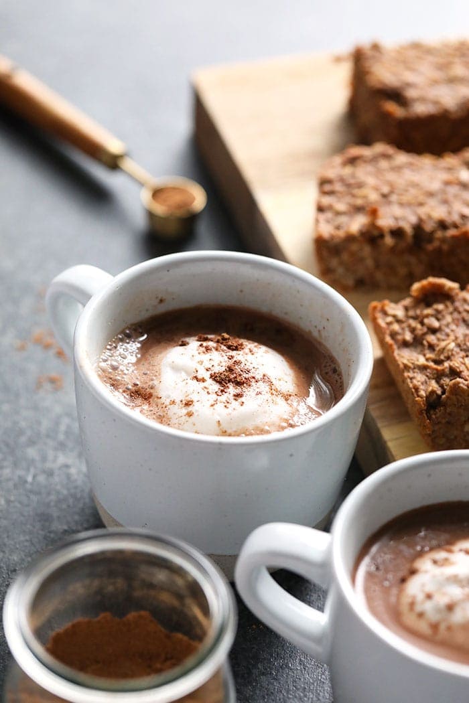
Check the length of the whipped cream dollop seen at (x=226, y=387).
[1] 4 centimetres
[2] 35 centimetres
[3] 17 centimetres
[4] 9 centimetres
1

Give me the range from the camera to the wooden cutting board seen at (x=281, y=189).
[1] 63 centimetres
[2] 36 centimetres
[3] 20 centimetres
1

What does the rim of mug seen at (x=238, y=256) measure lengthwise?
[1] 9 centimetres
[2] 4 centimetres
1

